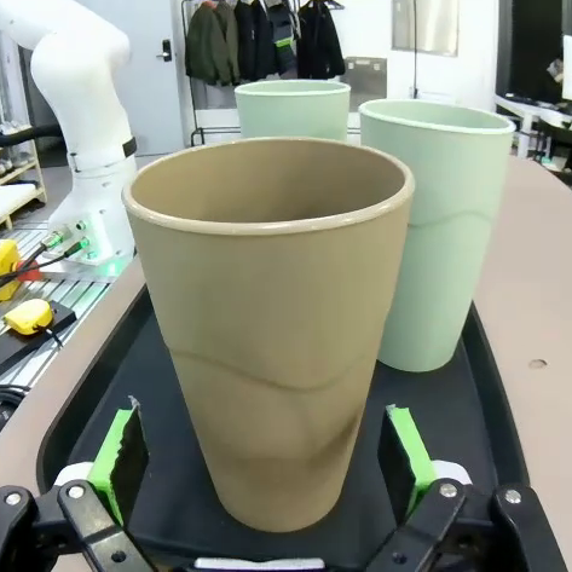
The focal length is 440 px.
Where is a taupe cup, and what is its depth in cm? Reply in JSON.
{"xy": [270, 238], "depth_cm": 9.4}
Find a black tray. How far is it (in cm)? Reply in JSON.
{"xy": [458, 403], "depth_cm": 24.3}
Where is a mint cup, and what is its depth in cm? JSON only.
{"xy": [456, 148], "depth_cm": 17.7}
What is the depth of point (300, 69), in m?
3.395
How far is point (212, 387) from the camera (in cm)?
13.3
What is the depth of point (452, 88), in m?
3.382
